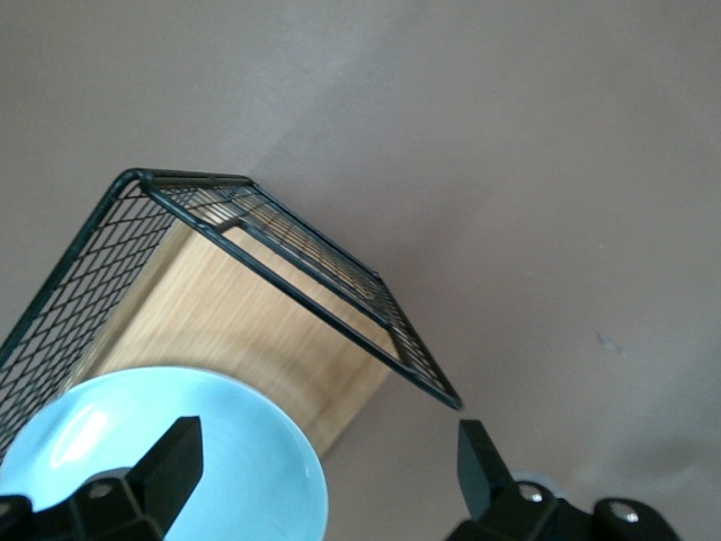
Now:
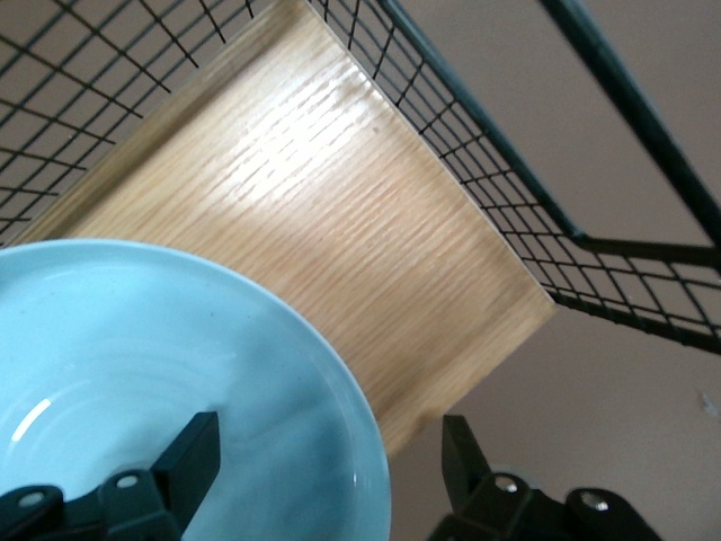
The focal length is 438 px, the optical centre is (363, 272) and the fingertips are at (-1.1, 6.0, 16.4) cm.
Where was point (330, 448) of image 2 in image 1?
[289, 459]
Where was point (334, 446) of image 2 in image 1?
[291, 458]
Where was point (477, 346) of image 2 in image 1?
[365, 373]
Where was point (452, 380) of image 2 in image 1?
[354, 396]
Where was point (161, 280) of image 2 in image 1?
[165, 378]
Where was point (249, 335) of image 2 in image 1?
[219, 394]
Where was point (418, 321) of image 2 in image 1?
[325, 366]
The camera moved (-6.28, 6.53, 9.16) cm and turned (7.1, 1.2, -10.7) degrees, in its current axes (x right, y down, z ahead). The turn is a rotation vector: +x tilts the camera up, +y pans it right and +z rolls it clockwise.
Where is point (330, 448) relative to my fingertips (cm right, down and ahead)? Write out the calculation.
Same point in image 1: (289, 459)
Lens distortion: small
Without the rotation = (289, 459) rotated by (-7.1, -1.2, 10.7) degrees = (234, 508)
Parallax in x = 234 - 330 = -96 px
Pixels from centre = 234 - 363 = -129 px
Depth = (focal length * move right - pixels from centre * move ahead) / parallax = (438 * (-6.28) - (-129) * 9.16) / (-96) = (-2750.64 - (-1181.64)) / (-96) = -1569 / (-96) = 16.3 cm
Right of the camera = (x - centre x) * depth / focal length = (330 - 363) * 16.3 / 438 = -1.2 cm
Down from the camera = (y - centre y) * depth / focal length = (448 - 272) * 16.3 / 438 = 6.5 cm
Offset = (right, down, depth) - fingertips = (-1.2, 6.5, 16.3) - (-1.1, 6.0, 16.4) = (-0.1, 0.5, -0.1) cm
Between the fingers? yes
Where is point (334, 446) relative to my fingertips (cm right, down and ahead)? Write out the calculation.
Same point in image 1: (291, 458)
Lens distortion: small
Without the rotation = (291, 458) rotated by (-7.1, -1.2, 10.7) degrees = (236, 508)
Parallax in x = 236 - 334 = -98 px
Pixels from centre = 236 - 363 = -127 px
Depth = (focal length * move right - pixels from centre * move ahead) / parallax = (438 * (-6.28) - (-127) * 9.16) / (-98) = (-2750.64 - (-1163.32)) / (-98) = -1587.32 / (-98) = 16.2 cm
Right of the camera = (x - centre x) * depth / focal length = (334 - 363) * 16.2 / 438 = -1.1 cm
Down from the camera = (y - centre y) * depth / focal length = (446 - 272) * 16.2 / 438 = 6.4 cm
Offset = (right, down, depth) - fingertips = (-1.1, 6.4, 16.2) - (-1.1, 6.0, 16.4) = (0.0, 0.4, -0.2) cm
Between the fingers? yes
